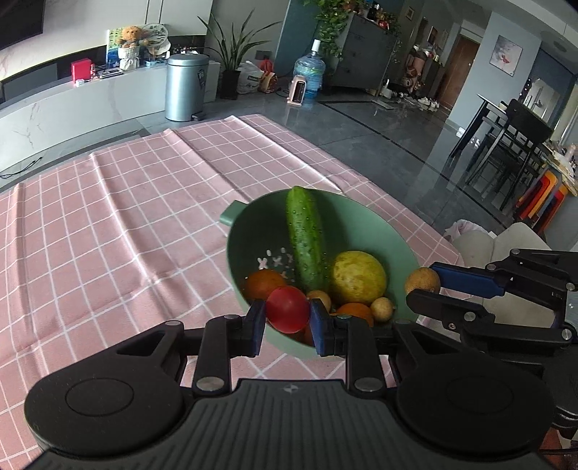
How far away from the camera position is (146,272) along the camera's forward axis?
10.56 inches

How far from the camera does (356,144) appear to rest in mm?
1707

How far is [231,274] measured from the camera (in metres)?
0.20

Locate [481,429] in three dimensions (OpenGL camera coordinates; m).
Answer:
(0.041, -0.040, -0.036)

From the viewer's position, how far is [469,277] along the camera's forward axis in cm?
14.9

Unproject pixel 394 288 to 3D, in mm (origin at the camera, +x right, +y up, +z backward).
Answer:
(117, -53, -284)

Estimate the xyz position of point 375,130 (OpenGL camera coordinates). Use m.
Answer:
(0.724, 0.938, -2.067)

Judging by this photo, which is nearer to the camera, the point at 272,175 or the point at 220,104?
the point at 272,175

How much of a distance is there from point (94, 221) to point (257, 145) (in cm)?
34.8

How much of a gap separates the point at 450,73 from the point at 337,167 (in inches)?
221.87

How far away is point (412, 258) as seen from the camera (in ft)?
0.89

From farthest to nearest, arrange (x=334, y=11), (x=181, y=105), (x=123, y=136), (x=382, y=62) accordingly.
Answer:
(x=382, y=62) → (x=334, y=11) → (x=181, y=105) → (x=123, y=136)

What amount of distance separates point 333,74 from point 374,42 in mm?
786

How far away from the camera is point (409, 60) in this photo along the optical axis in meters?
3.73

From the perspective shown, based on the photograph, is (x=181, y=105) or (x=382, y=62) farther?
(x=382, y=62)

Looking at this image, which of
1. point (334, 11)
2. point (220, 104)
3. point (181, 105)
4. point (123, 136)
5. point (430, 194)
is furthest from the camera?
point (334, 11)

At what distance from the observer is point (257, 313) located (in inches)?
4.87

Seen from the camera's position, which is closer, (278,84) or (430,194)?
(430,194)

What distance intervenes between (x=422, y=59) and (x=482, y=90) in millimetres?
1468

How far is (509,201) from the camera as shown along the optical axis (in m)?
2.04

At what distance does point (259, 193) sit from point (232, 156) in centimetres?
12.1

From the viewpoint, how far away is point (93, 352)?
0.635ft

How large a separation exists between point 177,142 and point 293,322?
458 millimetres
